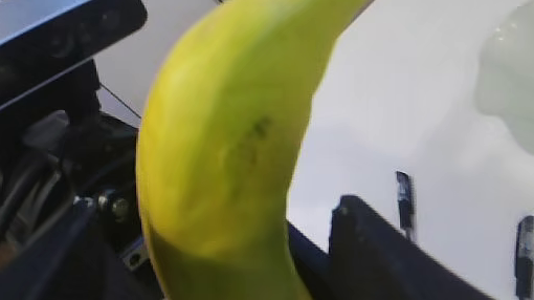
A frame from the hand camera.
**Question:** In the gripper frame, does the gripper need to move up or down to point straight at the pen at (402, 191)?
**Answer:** Move the gripper down.

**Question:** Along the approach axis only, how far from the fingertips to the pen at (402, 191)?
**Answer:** That'd be 329 millimetres.

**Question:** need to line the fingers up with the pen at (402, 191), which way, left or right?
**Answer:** Right, no doubt.

